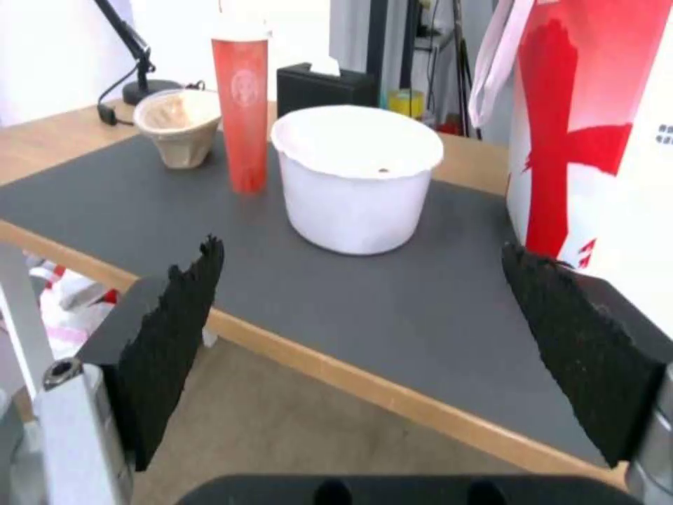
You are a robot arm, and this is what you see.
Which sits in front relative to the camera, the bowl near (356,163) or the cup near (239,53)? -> The cup is nearer.
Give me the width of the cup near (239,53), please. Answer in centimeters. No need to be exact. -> I'd put it at 6 cm.
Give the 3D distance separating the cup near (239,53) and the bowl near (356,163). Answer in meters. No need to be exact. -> The distance is about 0.22 m.
